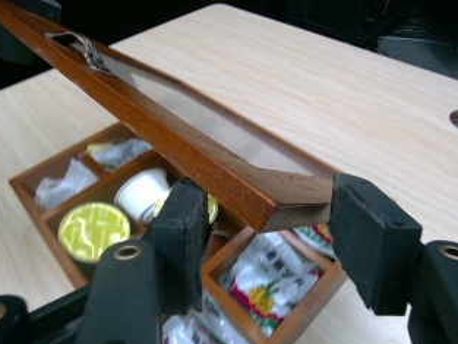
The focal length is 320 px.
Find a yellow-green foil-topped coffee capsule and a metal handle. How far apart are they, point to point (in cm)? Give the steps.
Yellow-green foil-topped coffee capsule: at (95, 227), depth: about 25.8 cm
Metal handle: at (95, 62), depth: about 15.7 cm
Gap in the image plane: about 10.9 cm
Depth gap = 25.8 - 15.7 = 10.1 cm
Straight-line distance = sqrt(gap in the image plane^2 + depth gap^2) = sqrt(10.9^2 + 10.1^2) = 14.9 cm
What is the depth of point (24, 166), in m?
0.368
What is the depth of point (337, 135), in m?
0.377
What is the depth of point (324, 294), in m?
0.203
